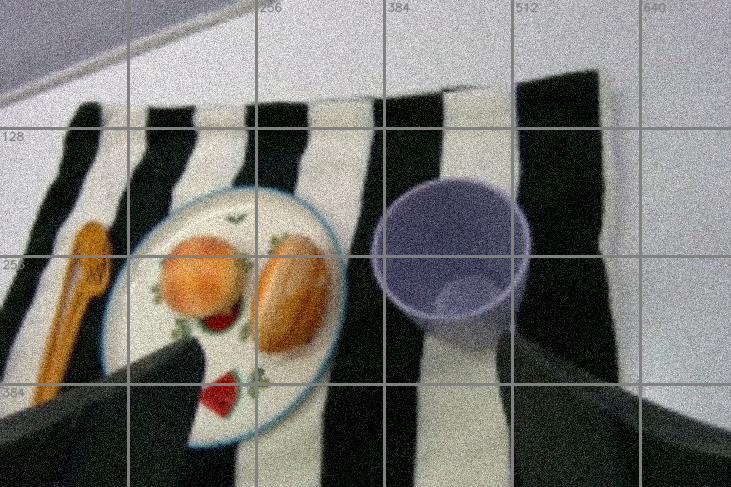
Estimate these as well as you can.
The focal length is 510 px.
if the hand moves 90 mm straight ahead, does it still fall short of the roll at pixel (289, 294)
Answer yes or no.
Yes.
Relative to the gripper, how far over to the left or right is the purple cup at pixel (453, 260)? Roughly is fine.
Right by 62 mm.
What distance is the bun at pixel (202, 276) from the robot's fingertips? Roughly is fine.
~245 mm.
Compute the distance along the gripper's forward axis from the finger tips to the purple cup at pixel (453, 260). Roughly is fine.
~142 mm.
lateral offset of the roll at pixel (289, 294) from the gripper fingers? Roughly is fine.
Left by 43 mm.
